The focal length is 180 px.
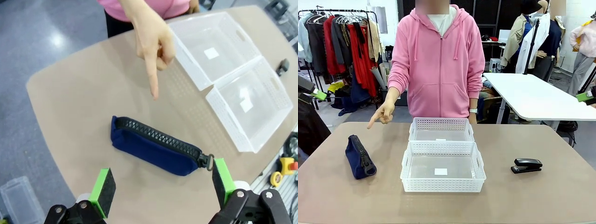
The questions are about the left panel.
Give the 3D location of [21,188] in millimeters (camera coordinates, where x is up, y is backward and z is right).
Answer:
(-564, -1037, -965)

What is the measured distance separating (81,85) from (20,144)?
3.694 ft

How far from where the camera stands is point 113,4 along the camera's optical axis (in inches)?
24.48

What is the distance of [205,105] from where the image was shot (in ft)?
1.64

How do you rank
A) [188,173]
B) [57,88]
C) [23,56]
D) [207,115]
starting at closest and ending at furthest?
[188,173] → [57,88] → [207,115] → [23,56]

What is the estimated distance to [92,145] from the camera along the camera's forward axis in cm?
40.7

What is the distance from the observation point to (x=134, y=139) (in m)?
0.41

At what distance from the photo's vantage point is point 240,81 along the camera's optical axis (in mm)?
557

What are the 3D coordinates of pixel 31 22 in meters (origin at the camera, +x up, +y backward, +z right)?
(0.971, -1.487, -1.269)

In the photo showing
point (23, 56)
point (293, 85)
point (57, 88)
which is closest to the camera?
point (57, 88)

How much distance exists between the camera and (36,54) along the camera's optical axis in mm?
1392

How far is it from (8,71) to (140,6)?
161.0cm

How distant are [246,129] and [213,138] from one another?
130 mm

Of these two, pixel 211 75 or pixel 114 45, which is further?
pixel 211 75

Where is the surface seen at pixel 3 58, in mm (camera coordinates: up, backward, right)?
(536, -1310, -1427)

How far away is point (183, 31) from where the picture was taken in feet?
1.76

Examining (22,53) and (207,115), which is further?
(22,53)

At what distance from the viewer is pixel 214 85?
1.455 feet

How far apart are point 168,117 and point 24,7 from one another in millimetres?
2285

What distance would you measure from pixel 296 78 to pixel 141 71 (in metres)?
0.77

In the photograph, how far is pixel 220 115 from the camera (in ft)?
1.57

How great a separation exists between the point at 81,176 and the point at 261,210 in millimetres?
385

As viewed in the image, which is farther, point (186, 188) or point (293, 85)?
point (293, 85)
